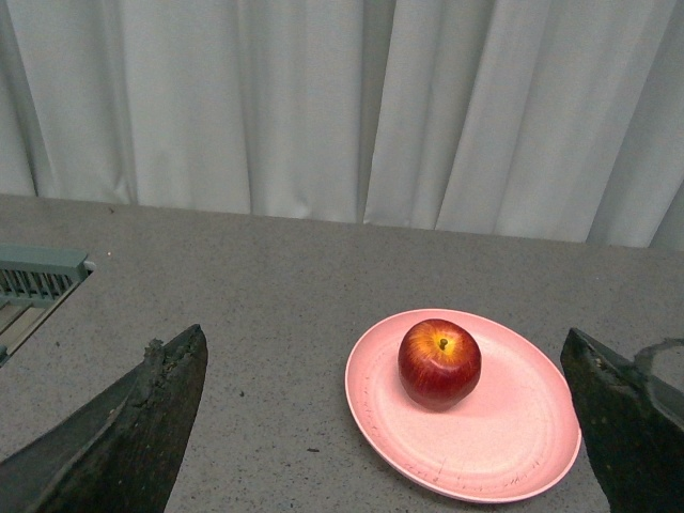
Assuming the camera doesn't move, which way should the plate at [504, 444] be pushed sideways so it sits in the horizontal centre of the image? left
Image-space vertical direction needed to move the apple at [440, 357] onto the plate at [504, 444]: up or down? down
Are the jaws located right of the apple at [440, 357] in this frame? Reply YES or NO. NO
